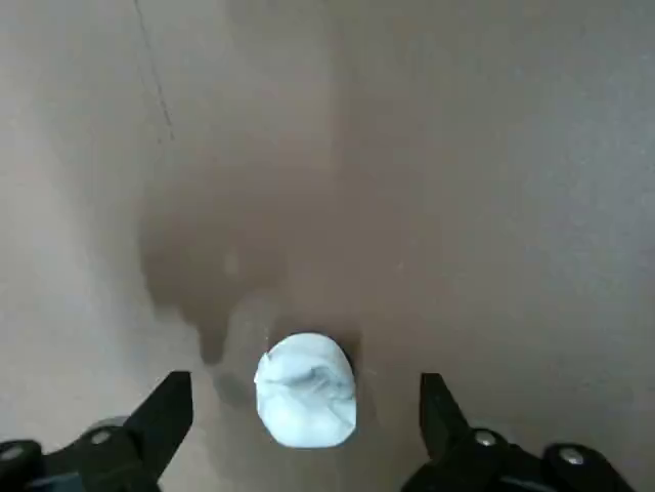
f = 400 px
Input: Find the offset of the pellet at [304, 405] from the fingertip point, expressed in the gripper frame. Tell me briefly.
Output: 0.1 centimetres to the left, 0.6 centimetres down and 0.9 centimetres back.
